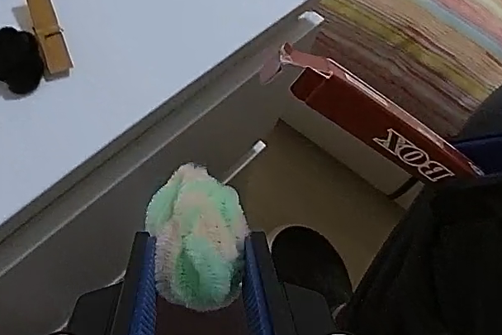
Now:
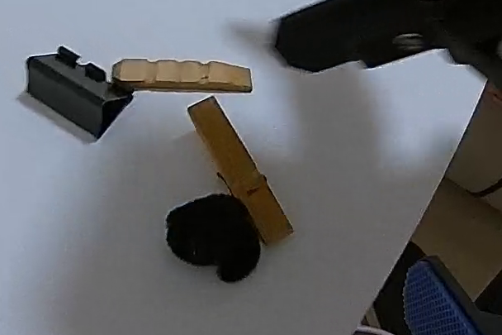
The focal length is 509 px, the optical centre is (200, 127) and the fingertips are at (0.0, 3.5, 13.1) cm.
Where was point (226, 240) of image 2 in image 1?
[12, 58]
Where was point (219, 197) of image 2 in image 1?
[19, 32]
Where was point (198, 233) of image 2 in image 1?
out of view
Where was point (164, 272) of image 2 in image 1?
out of view
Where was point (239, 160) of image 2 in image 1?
[46, 15]
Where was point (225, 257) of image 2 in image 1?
[9, 70]
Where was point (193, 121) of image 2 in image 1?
out of view
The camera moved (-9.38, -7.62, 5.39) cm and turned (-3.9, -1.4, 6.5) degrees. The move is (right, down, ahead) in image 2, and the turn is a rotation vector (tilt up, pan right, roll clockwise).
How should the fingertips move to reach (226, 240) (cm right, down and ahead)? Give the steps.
Same point in image 1: (12, 58)
Lens distortion: large, but it has little effect on this depth
Corrected for the turn = (12, 58) rotated by (3.9, 1.4, -6.5) degrees = (16, 44)
Disparity in x = 16 - 226 = -210 px
Pixels from centre = 16 - 200 = -184 px
Depth = (focal length × move right - pixels from centre × move ahead) / disparity = (509 × (-9.38) - (-184) × 5.39) / (-210) = (-4774.42 - (-991.76)) / (-210) = -3782.66 / (-210) = 18.0 cm
Right of the camera = (x - centre x) × depth / focal length = (226 - 200) × 18.0 / 509 = 0.9 cm
Down from the camera = (y - centre y) × depth / focal length = (240 - 127) × 18.0 / 509 = 4.0 cm
Offset = (right, down, depth) - fingertips = (0.9, 4.0, 18.0) - (0.0, 3.5, 13.1) = (0.9, 0.5, 4.9) cm
Between the fingers? no
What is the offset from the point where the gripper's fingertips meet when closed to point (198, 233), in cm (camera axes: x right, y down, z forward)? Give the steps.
Same point in image 1: out of view, so can't triangulate
Depth by eye ≈ 17.0 cm
Right of the camera = (x - centre x) × depth / focal length = (198 - 200) × 17.0 / 509 = -0.1 cm
Down from the camera = (y - centre y) × depth / focal length = (233 - 127) × 17.0 / 509 = 3.5 cm
Offset = (right, down, depth) - fingertips = (-0.1, 3.5, 17.0) - (0.0, 3.5, 13.1) = (-0.1, 0.0, 3.9) cm
Between the fingers? no
